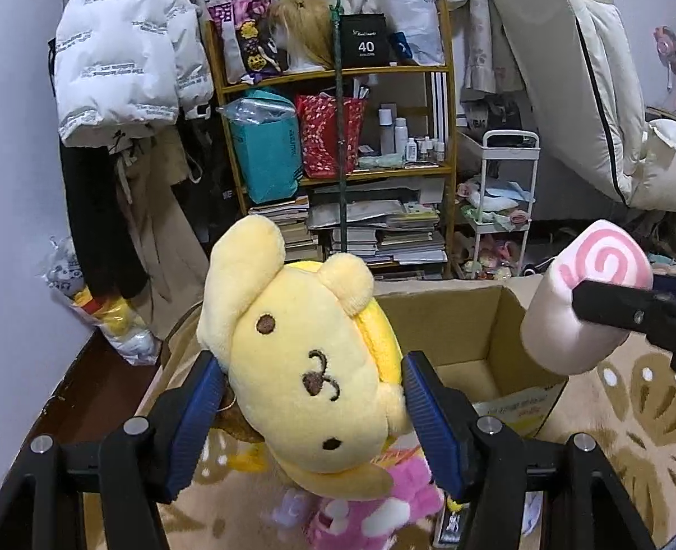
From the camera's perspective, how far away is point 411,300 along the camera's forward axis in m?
0.35

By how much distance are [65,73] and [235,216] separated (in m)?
0.73

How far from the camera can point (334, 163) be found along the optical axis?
1.00 m

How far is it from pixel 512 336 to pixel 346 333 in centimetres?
28.6

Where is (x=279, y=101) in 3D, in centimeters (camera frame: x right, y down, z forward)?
(-15.8, -49.1, 88.4)

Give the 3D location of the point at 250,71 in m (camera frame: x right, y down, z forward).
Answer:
(-0.239, -0.579, 0.842)

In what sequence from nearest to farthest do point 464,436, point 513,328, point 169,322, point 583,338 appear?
point 464,436
point 583,338
point 513,328
point 169,322

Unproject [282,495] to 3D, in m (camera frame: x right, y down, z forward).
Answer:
(-0.050, 0.214, 0.284)

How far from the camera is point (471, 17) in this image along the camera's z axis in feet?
2.93

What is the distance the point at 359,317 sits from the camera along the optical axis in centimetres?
11.7

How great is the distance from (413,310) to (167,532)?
351 mm

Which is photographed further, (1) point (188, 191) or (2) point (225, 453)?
(1) point (188, 191)

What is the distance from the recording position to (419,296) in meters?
0.35

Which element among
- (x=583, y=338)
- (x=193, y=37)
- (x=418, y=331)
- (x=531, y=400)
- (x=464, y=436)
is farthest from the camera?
(x=193, y=37)

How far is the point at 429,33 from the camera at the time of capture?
0.81 meters

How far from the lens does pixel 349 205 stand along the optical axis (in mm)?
1140

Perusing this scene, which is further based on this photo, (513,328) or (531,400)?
(513,328)

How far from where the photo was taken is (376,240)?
1.19 metres

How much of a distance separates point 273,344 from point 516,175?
4.396 feet

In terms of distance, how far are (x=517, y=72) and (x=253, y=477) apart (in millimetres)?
1363

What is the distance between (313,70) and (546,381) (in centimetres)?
96.2

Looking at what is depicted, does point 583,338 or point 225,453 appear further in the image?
point 225,453

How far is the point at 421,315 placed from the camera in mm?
359
